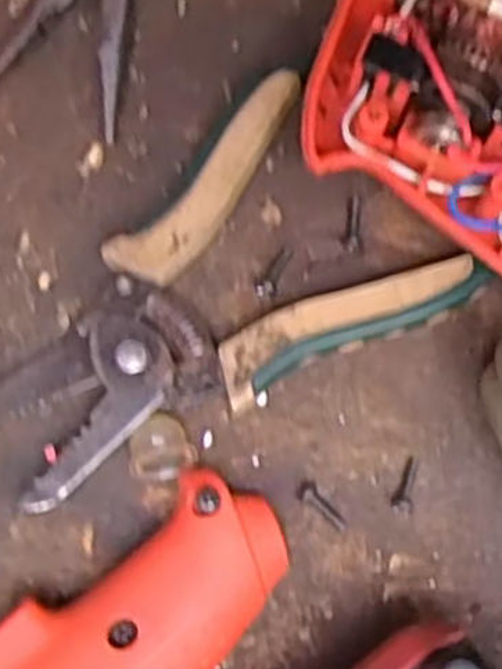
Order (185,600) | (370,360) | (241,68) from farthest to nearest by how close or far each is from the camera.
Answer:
1. (241,68)
2. (370,360)
3. (185,600)

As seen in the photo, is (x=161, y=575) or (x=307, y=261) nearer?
(x=161, y=575)

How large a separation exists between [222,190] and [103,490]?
0.098 metres

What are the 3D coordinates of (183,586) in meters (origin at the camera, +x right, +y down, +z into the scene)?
(-0.018, 0.069, 0.278)

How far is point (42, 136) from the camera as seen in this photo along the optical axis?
339 millimetres

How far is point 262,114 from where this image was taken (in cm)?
32.7

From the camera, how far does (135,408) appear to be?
0.989 feet

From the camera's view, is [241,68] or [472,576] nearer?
[472,576]

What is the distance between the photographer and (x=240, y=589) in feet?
0.929

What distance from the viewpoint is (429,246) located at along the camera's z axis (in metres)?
0.323

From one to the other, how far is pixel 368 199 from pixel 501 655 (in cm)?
14.7

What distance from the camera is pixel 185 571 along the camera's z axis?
0.280 m

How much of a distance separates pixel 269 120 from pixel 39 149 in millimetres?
74

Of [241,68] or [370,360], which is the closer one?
[370,360]

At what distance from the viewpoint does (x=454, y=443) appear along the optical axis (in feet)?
1.001

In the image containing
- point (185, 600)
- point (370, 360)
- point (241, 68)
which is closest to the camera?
point (185, 600)

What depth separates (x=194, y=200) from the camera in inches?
12.47

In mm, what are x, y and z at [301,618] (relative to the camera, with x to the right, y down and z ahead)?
(15, 83, 294)

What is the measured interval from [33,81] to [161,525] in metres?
0.150

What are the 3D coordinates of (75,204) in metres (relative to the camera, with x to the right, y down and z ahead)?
(-0.055, -0.041, 0.332)

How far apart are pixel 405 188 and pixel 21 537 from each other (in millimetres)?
152

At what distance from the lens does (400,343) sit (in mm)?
313

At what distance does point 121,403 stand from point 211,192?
7.1cm
